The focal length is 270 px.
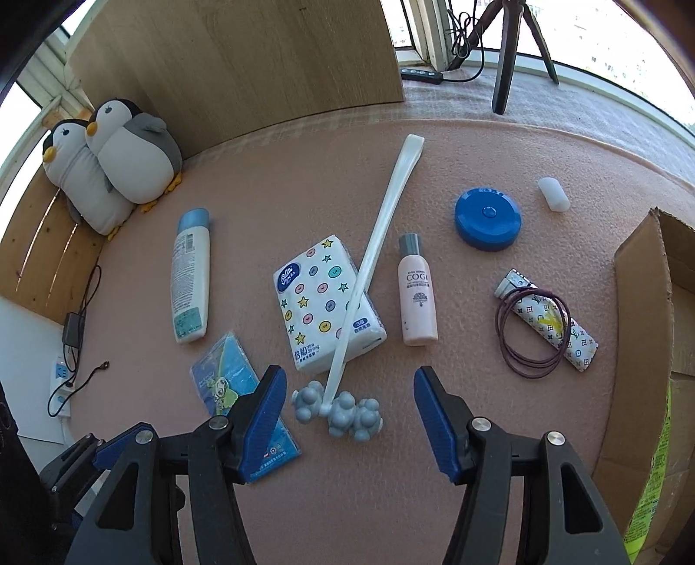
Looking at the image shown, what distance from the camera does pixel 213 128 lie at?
1.048 ft

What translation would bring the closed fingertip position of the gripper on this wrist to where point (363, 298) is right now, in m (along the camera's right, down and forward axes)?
(0.007, -0.038, 0.020)

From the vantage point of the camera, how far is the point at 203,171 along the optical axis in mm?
328

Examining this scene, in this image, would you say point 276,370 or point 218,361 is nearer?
point 276,370

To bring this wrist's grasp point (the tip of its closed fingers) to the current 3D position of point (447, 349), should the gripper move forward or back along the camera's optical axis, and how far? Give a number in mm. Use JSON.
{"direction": "forward", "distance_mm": 26}

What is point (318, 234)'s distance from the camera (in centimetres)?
21.3

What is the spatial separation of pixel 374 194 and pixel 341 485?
220 millimetres

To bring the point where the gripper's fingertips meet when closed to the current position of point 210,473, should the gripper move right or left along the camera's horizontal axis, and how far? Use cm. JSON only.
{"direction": "left", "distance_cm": 3.7}

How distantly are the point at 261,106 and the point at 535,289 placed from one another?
0.383 m

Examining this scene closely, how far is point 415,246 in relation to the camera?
0.168 metres

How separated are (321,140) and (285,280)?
189 mm

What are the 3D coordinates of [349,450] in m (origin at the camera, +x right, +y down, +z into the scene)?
(0.000, 0.094, 0.151)

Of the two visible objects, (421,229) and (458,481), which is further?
(421,229)

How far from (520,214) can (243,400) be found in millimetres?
199

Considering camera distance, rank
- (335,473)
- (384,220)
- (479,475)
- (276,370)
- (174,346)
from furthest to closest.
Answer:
1. (174,346)
2. (384,220)
3. (335,473)
4. (276,370)
5. (479,475)

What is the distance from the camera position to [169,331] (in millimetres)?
233

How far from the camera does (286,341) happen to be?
7.45 inches

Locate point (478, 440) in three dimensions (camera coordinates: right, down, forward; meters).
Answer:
(0.039, 0.042, 0.067)

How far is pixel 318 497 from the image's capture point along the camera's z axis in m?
0.144

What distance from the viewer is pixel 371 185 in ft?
0.707

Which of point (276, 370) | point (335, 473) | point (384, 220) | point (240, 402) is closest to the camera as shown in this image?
point (240, 402)

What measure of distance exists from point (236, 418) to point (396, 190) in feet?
0.611

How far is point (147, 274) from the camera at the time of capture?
0.932 feet

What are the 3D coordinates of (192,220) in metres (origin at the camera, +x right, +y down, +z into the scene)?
(-0.165, -0.086, 0.239)

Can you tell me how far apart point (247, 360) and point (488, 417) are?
0.558ft

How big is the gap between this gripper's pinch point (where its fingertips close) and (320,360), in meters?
0.024
